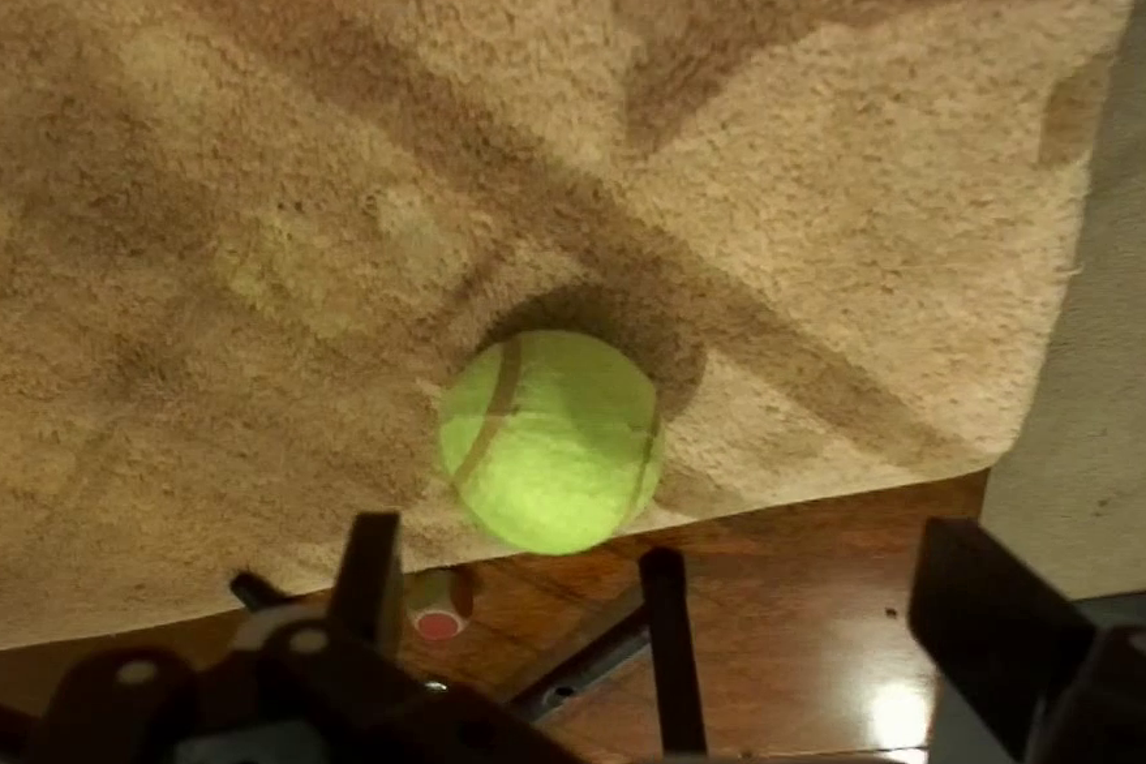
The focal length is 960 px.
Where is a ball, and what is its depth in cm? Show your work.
Position in the image: (552, 443)
Endpoints: (437, 442), (661, 442)
Apparent size = 661 - 437 = 224 px
Actual size ~ 6.0 cm
Depth = focal length * actual size / apparent size = 960 * 6.0 / 224 = 25.7 cm
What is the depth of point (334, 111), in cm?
23.7
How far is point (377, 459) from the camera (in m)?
0.32
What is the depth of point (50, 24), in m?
0.23
